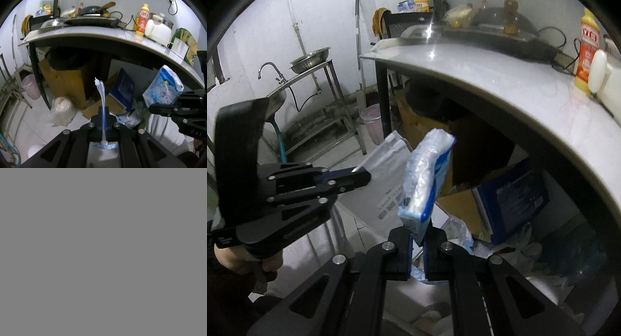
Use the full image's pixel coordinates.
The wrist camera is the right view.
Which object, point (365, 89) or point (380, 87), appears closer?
point (380, 87)

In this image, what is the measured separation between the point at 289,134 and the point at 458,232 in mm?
1743

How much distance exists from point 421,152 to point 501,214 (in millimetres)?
393

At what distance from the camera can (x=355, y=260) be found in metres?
0.068

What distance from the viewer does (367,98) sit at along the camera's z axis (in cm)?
141.2

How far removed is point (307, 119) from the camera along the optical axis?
1264 millimetres

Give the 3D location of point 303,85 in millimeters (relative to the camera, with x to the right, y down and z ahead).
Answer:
(-1042, -802, 1015)

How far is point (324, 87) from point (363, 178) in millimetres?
1495

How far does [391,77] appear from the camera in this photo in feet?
3.346

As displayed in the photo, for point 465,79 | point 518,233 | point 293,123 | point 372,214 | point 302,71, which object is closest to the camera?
point 465,79

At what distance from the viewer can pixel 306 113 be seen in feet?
3.989

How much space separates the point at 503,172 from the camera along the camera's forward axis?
1.969 feet

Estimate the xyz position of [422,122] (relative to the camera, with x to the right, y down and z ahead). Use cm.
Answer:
(2.3, -19.8, 59.8)

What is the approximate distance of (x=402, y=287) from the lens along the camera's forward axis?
0.587m

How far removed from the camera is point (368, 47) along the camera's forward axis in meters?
1.068

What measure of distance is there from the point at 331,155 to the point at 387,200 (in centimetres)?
125.9

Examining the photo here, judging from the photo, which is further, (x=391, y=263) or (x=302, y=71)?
(x=302, y=71)
